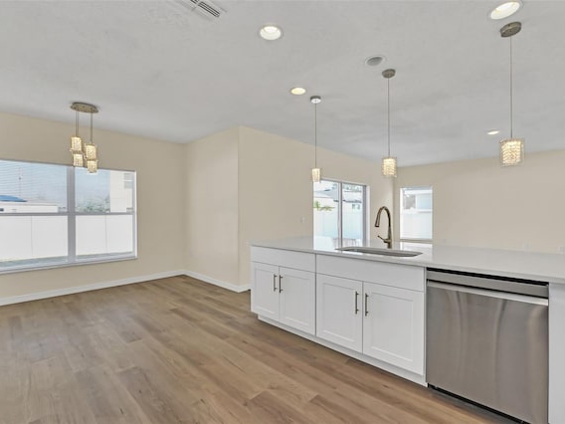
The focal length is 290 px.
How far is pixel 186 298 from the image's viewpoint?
4.18 meters

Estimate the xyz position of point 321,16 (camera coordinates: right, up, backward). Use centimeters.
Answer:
(28, 139, -208)

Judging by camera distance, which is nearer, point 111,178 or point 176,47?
point 176,47

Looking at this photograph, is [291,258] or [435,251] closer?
[435,251]

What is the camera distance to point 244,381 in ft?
7.15

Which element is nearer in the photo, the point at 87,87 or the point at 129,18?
the point at 129,18

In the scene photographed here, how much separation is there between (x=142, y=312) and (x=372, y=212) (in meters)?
5.94

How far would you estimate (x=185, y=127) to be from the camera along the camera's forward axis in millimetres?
4673

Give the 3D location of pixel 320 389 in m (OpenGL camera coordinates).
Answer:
(0.27, -1.26, -2.08)

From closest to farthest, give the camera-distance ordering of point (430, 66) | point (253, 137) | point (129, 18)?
point (129, 18), point (430, 66), point (253, 137)

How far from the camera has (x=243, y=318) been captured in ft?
11.2

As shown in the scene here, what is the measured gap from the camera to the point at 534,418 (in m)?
1.66

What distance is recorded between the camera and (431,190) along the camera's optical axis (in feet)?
26.5

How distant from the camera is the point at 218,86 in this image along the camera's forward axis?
318 cm

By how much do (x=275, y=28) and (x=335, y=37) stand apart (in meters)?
0.49

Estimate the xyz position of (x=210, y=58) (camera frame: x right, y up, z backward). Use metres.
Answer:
(-0.64, 1.37, -2.62)

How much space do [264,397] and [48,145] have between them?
4.57 meters

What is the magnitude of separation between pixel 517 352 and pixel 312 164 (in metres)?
4.60

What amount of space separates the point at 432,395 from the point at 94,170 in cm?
423

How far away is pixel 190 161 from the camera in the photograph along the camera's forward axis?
5.62 m

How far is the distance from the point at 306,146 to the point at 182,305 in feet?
11.8

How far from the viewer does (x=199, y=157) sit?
5.40 meters

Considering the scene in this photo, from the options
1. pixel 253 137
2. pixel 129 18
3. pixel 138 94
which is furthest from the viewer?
pixel 253 137
